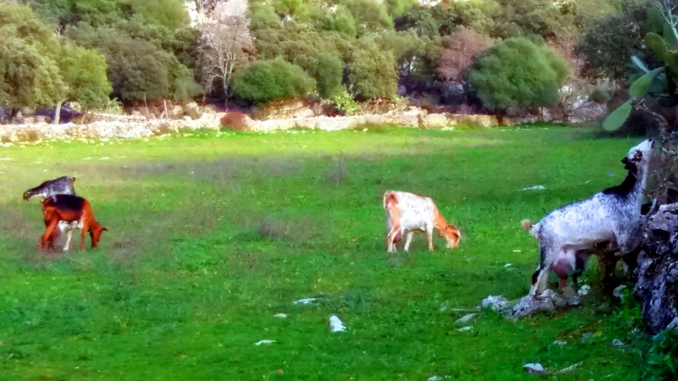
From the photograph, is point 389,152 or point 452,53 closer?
point 389,152

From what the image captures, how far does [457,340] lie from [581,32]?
65189 mm

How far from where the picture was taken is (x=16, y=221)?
17.2 metres

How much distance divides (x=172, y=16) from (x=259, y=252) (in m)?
62.6

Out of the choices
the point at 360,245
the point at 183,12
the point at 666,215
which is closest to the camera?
the point at 666,215

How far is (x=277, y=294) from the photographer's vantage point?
11297 mm

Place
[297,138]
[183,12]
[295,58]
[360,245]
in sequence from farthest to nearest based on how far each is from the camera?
[183,12]
[295,58]
[297,138]
[360,245]

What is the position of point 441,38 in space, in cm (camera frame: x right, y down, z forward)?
(838, -1250, 6719)

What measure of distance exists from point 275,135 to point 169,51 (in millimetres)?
18959

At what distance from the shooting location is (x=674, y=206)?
764 cm

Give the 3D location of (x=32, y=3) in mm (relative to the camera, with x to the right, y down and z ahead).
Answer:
(-25141, -15323, 67188)

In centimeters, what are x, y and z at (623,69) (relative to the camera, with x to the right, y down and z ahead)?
(1065, -455, 3070)

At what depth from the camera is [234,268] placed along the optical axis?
13031 mm

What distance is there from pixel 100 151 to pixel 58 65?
14.0 metres

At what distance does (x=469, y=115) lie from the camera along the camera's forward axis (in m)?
52.8

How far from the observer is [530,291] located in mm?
9477

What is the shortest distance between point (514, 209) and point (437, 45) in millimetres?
49955

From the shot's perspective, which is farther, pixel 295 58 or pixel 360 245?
pixel 295 58

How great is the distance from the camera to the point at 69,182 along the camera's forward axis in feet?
63.3

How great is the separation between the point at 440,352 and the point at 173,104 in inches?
1918

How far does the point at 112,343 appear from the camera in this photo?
9.16 m

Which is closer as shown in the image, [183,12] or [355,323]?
[355,323]

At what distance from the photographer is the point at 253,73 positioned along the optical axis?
54.4 m
